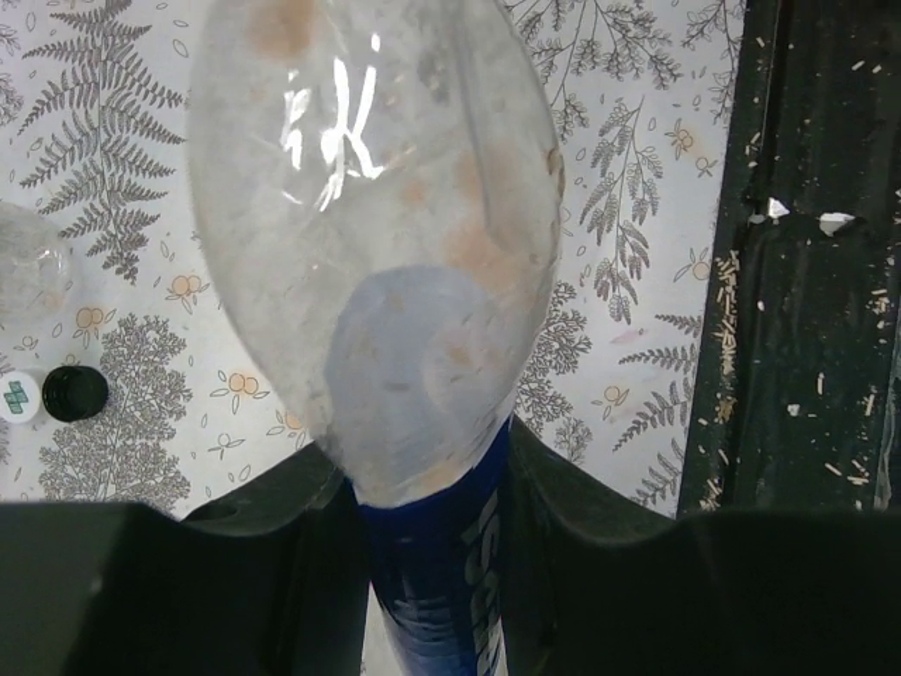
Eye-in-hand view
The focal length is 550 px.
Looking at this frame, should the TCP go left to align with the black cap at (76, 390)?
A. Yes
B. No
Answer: A
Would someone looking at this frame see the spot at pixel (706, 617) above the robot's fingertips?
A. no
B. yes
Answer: A
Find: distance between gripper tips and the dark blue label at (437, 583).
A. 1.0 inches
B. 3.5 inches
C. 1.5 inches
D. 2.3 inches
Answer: D
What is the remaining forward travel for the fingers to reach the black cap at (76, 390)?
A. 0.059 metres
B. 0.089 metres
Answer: B
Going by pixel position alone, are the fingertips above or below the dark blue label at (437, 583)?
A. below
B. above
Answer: B
